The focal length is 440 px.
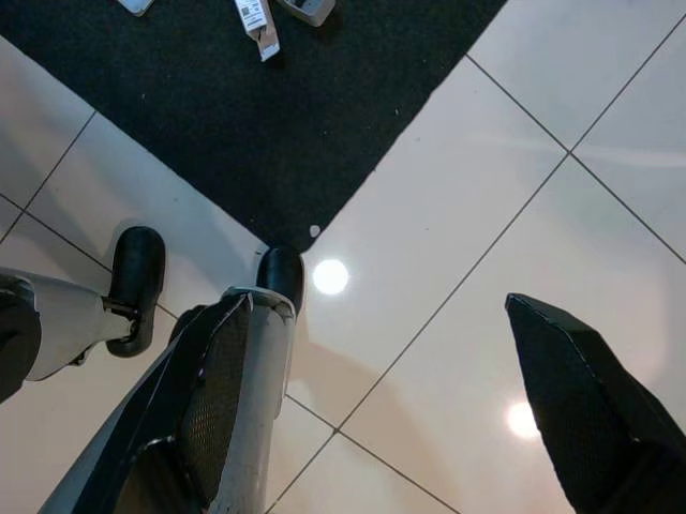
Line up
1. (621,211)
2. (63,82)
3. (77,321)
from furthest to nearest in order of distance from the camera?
(621,211)
(63,82)
(77,321)

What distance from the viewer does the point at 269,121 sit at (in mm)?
624

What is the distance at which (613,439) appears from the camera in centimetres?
7.1

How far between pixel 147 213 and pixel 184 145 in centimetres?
11.5

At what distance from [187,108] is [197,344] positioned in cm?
60.4

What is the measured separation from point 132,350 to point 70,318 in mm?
249

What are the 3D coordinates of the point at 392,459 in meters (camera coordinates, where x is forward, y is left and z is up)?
(0.731, -0.086, -0.346)

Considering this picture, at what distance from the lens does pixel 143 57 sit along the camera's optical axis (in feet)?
1.955

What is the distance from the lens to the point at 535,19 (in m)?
0.638

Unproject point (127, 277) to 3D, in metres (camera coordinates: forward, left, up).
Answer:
(0.611, 0.300, -0.033)

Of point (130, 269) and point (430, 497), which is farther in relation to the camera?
point (430, 497)

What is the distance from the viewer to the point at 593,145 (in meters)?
0.679

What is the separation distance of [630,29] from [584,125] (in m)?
0.153

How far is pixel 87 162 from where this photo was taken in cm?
61.8

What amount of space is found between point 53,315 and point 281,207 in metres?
0.336

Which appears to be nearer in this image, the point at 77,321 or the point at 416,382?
the point at 77,321

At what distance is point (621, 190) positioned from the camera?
2.276 feet

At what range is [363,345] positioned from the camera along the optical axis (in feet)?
2.277

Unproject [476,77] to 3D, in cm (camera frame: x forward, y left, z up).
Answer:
(64.2, -20.0, 26.1)

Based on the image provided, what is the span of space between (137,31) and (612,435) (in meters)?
0.693

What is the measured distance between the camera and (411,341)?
69.8 centimetres

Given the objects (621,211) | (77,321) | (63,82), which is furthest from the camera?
(621,211)

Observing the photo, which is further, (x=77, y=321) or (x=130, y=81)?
(x=130, y=81)
